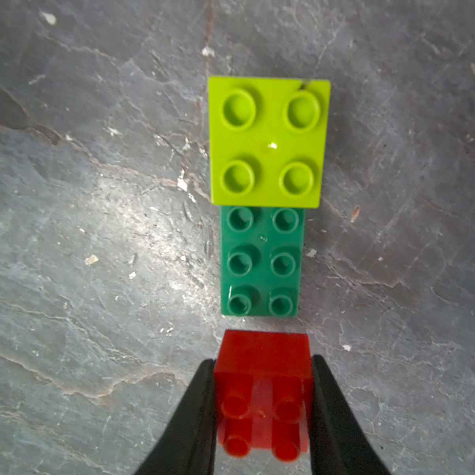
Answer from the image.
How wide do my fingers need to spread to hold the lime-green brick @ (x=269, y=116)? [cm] Roughly 3.1 cm.
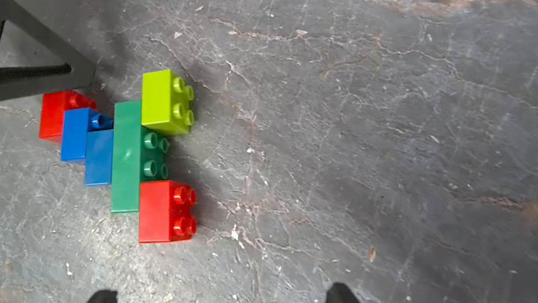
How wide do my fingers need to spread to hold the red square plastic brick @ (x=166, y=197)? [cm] Roughly 3.0 cm.
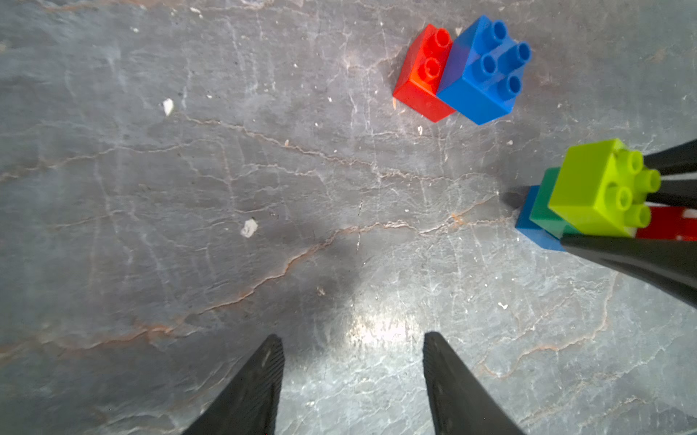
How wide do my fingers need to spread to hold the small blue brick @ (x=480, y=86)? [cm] Roughly 3.5 cm.
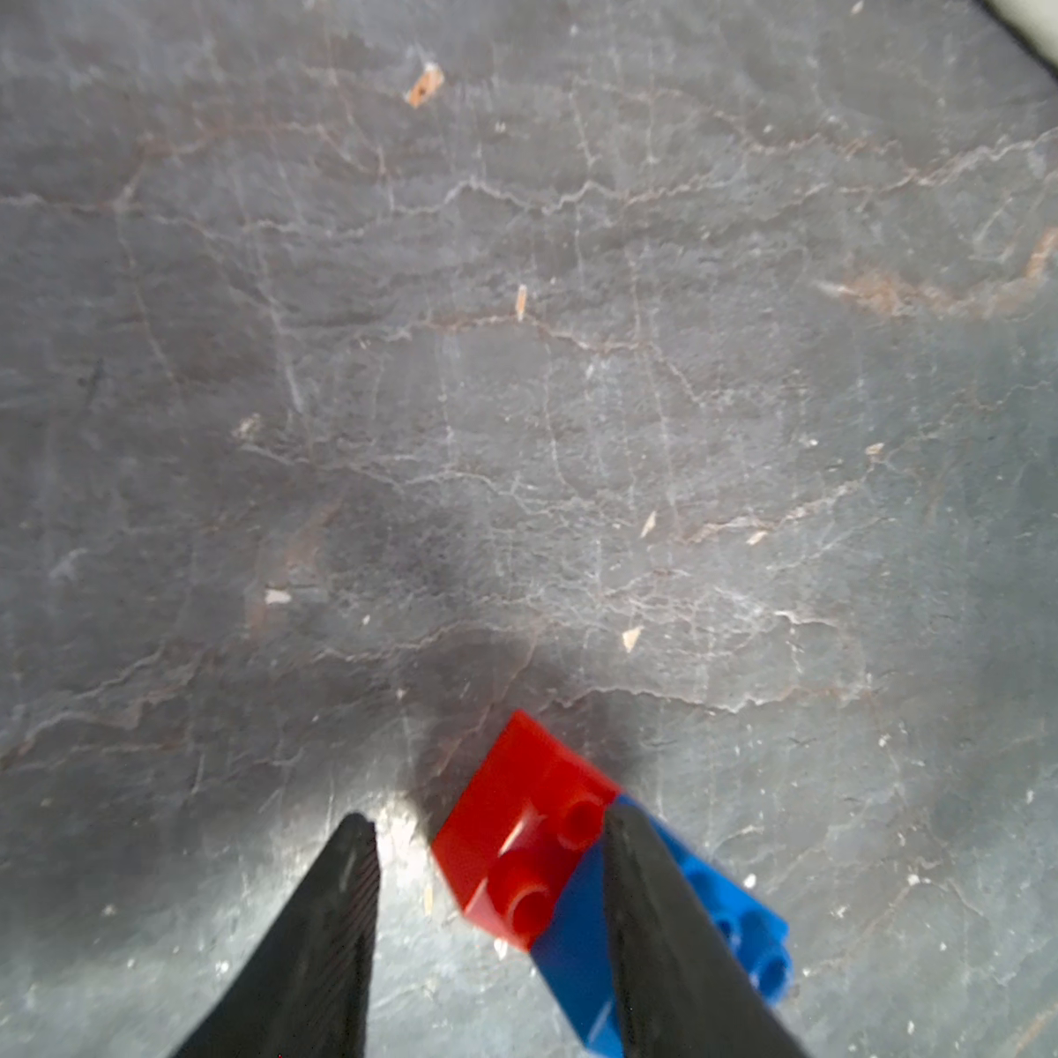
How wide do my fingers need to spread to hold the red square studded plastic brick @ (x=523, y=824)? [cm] Roughly 2.5 cm.
